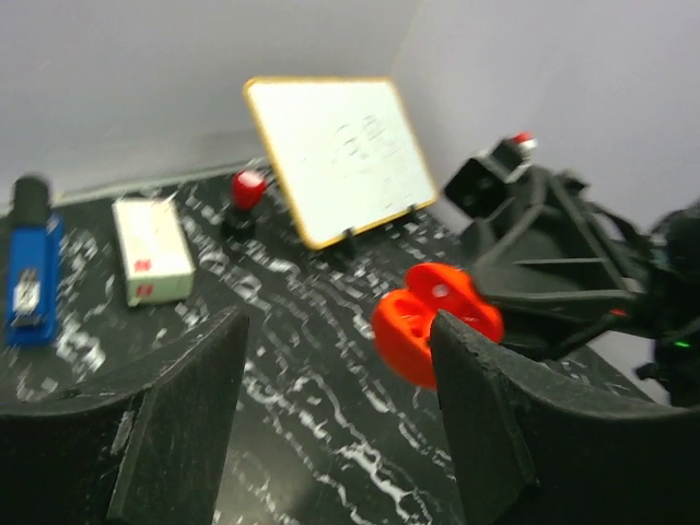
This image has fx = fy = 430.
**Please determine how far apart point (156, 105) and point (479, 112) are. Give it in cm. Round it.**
~46 centimeters

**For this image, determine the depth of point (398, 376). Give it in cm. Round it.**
~44 centimeters

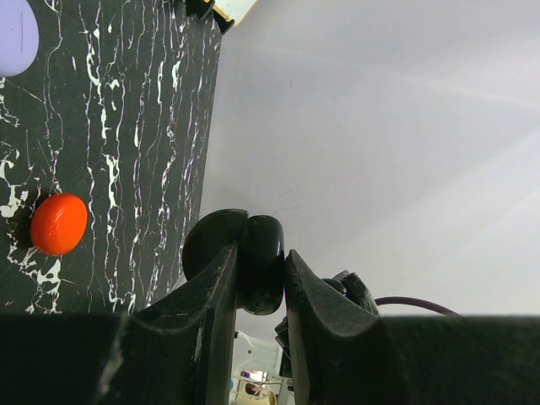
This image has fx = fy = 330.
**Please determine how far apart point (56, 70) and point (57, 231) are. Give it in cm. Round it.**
~12 centimeters

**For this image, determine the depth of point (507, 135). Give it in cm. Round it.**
~69 centimeters

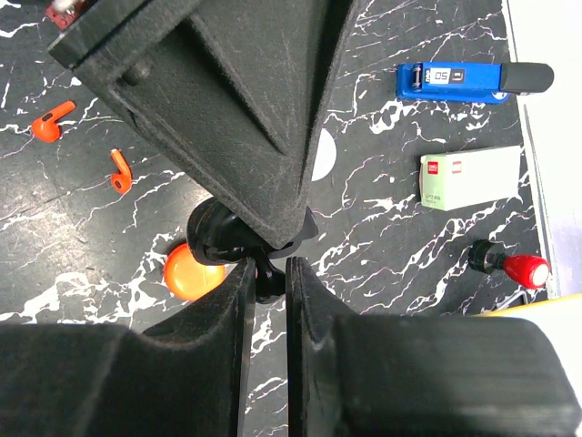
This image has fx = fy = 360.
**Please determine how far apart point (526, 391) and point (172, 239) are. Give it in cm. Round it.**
~29 centimeters

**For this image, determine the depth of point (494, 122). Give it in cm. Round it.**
~41 centimeters

